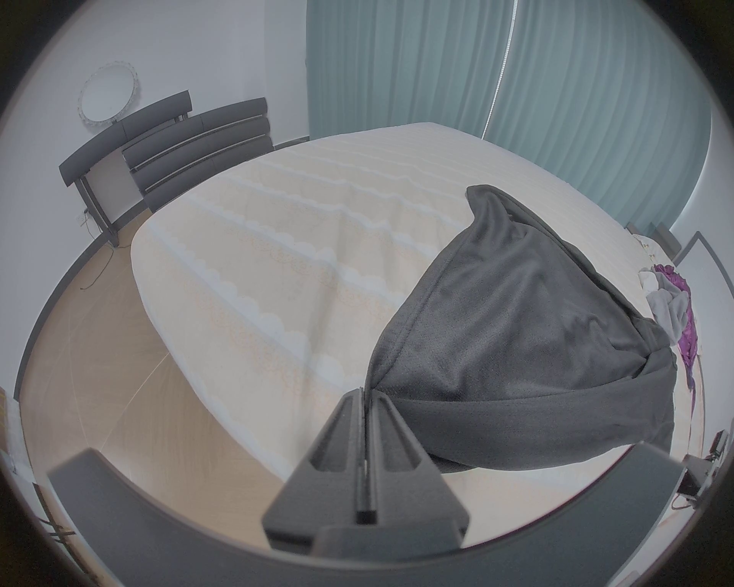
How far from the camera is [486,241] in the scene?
0.692 ft

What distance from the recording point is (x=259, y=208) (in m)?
0.228

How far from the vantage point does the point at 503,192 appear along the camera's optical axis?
0.884 ft

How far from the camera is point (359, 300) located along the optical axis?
159mm

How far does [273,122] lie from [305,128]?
1.254 feet

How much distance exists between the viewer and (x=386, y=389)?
0.367 feet

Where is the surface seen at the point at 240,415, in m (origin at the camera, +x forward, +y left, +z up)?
(0.105, 0.083, -0.081)

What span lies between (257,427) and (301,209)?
0.753 ft

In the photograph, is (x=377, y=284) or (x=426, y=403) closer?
(x=426, y=403)

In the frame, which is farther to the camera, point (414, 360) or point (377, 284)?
point (377, 284)

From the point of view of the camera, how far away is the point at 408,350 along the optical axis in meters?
0.131

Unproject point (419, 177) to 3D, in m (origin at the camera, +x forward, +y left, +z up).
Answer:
(0.318, -0.095, 0.207)

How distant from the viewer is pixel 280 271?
0.169 meters

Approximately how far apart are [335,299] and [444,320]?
3.44 inches

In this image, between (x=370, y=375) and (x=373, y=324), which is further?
(x=373, y=324)

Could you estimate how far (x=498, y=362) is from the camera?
119 millimetres

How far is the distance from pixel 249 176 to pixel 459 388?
41.3cm

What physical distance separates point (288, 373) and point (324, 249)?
0.384 feet

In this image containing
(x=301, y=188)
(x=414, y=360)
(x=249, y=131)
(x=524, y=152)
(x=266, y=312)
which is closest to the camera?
(x=414, y=360)

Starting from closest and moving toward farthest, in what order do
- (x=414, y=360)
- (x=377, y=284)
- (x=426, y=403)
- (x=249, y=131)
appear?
1. (x=426, y=403)
2. (x=414, y=360)
3. (x=377, y=284)
4. (x=249, y=131)

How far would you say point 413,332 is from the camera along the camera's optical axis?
0.142m

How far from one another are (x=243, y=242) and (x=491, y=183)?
1.592ft

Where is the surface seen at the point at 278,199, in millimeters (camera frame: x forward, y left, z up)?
(242, 120, 129)
